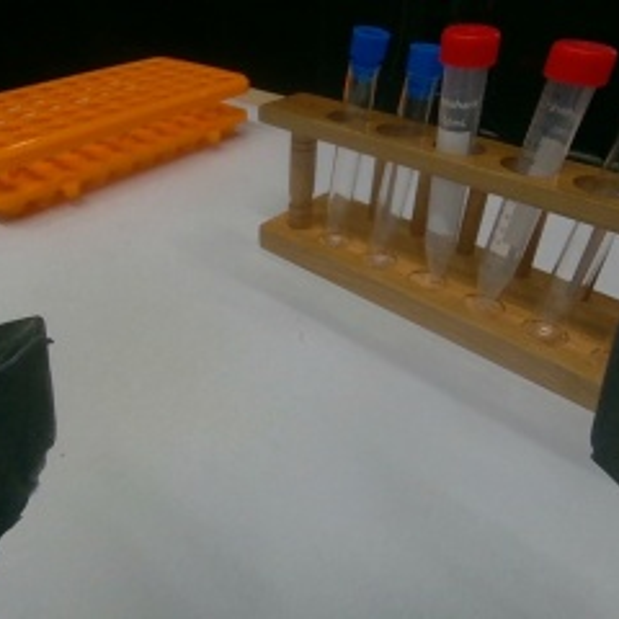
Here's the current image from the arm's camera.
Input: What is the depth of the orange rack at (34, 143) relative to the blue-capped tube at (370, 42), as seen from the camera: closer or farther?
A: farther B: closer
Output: A
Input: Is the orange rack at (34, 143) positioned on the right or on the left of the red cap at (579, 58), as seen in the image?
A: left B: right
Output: A
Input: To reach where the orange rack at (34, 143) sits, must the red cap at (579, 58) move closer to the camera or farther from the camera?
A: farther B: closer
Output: A
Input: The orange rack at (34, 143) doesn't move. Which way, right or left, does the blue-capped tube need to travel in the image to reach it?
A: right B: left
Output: B
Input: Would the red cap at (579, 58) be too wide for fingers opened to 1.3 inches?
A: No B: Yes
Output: A
